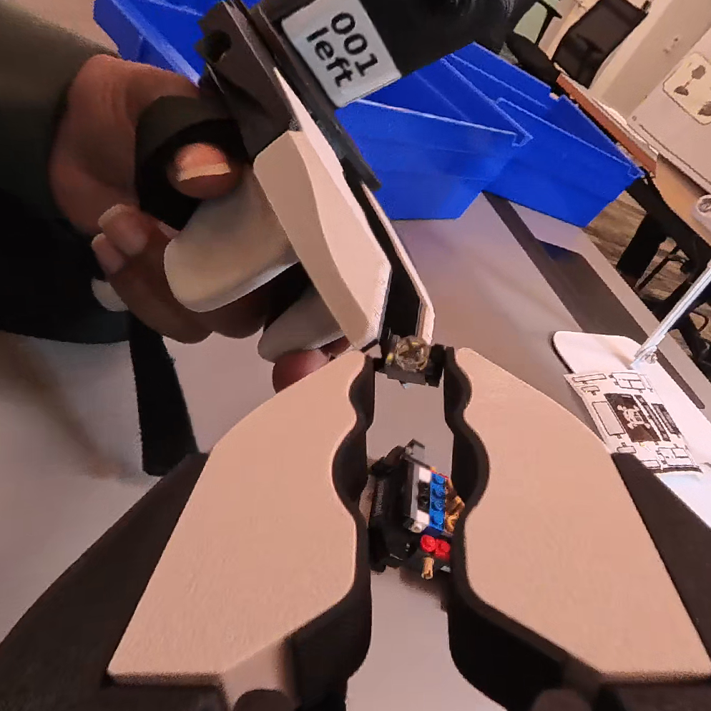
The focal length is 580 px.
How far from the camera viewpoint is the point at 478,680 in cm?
7.2

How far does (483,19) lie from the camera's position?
0.21m

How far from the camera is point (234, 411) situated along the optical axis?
28.2cm

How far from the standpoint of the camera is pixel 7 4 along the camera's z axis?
244 mm

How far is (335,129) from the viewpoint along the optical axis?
20.1 cm

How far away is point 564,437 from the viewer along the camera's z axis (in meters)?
0.10

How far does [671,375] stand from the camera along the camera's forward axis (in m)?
0.58

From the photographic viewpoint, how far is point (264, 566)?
0.07m

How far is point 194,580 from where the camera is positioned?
0.243 ft
